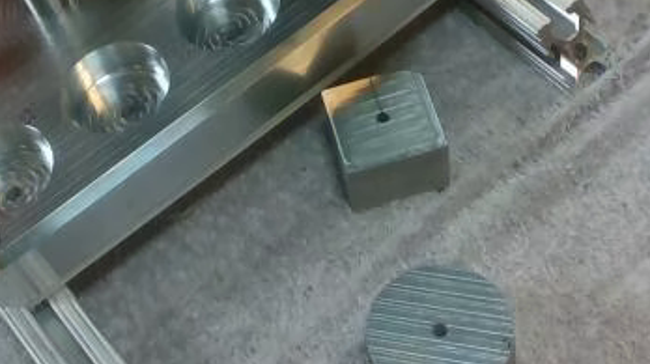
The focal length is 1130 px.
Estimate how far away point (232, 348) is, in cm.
41.9
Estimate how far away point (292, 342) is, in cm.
41.6
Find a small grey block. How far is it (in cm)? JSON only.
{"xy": [391, 140], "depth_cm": 42.1}
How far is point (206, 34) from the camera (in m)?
0.431
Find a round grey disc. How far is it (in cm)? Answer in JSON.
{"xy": [439, 323], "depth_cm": 38.0}
